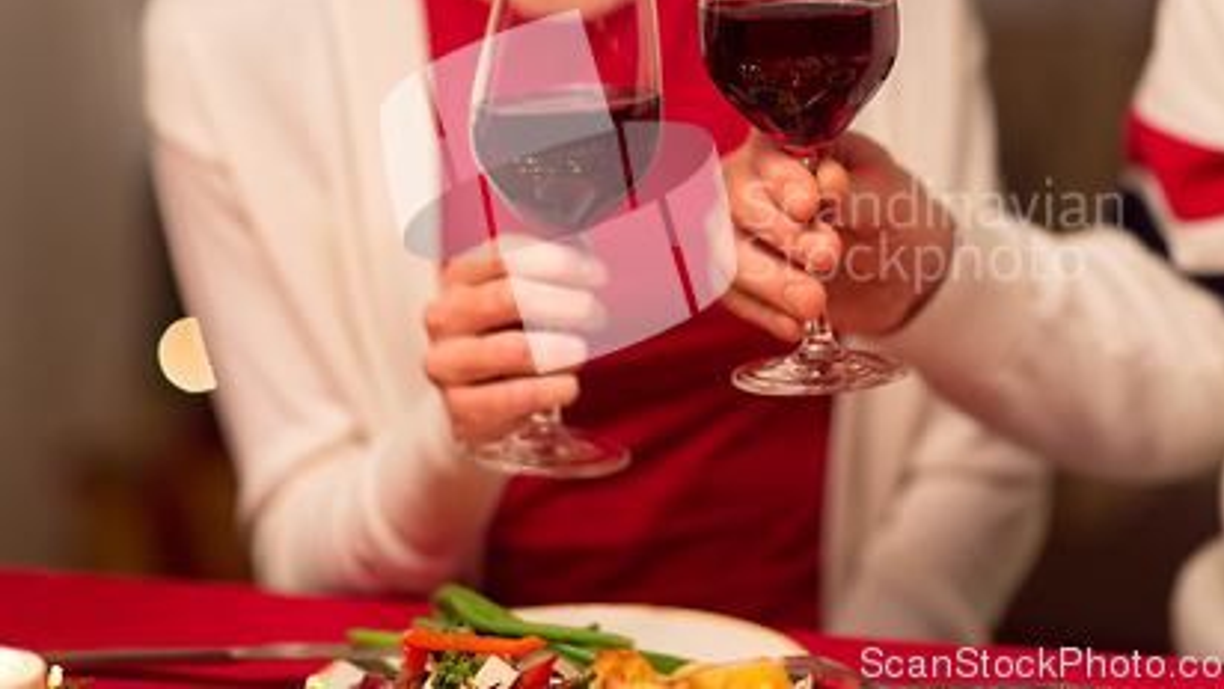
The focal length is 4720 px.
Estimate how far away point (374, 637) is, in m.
1.947
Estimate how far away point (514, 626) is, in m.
1.936
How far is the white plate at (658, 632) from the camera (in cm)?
196.2
